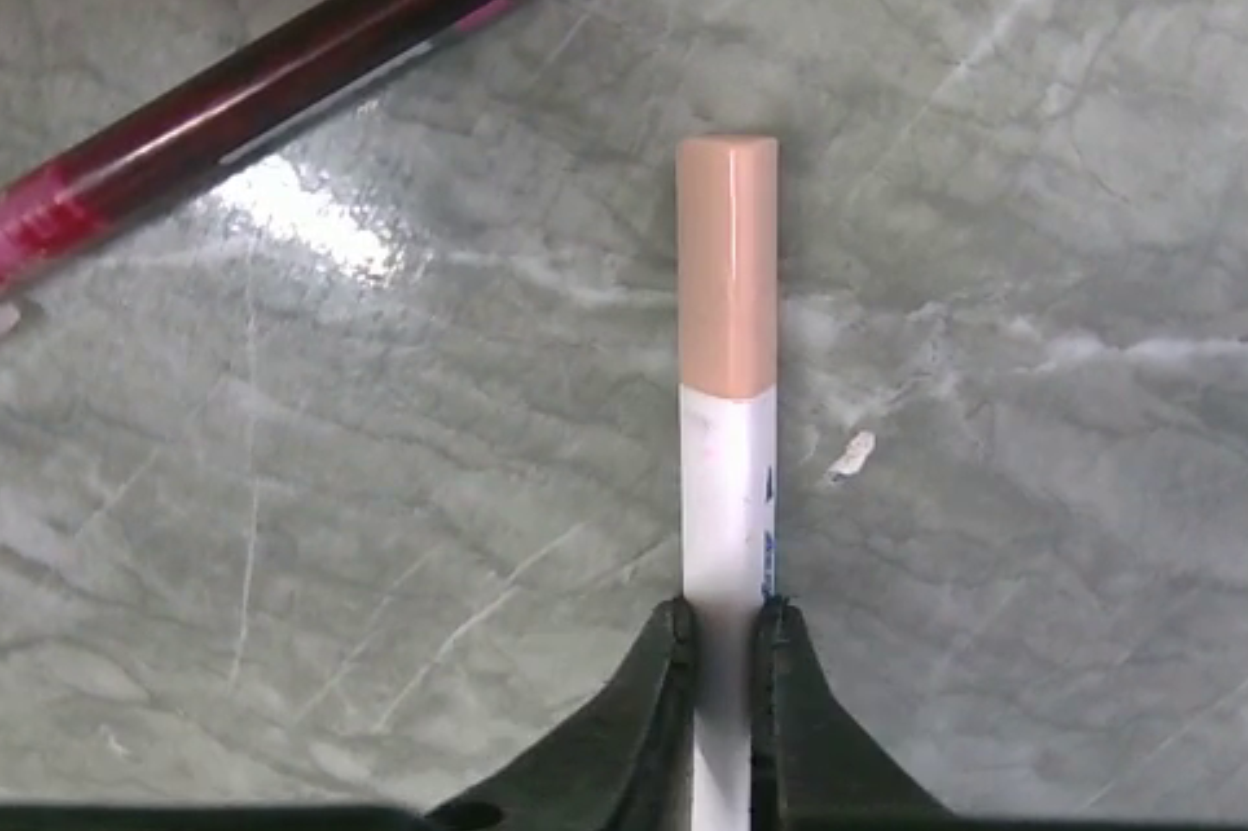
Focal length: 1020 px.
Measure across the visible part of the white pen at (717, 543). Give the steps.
Real size ≈ 1.3 cm
Edges: (682, 543), (772, 543)
Apparent size = 772 - 682 = 90 px
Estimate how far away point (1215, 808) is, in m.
0.16
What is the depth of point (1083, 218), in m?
0.13
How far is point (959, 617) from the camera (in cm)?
15.0
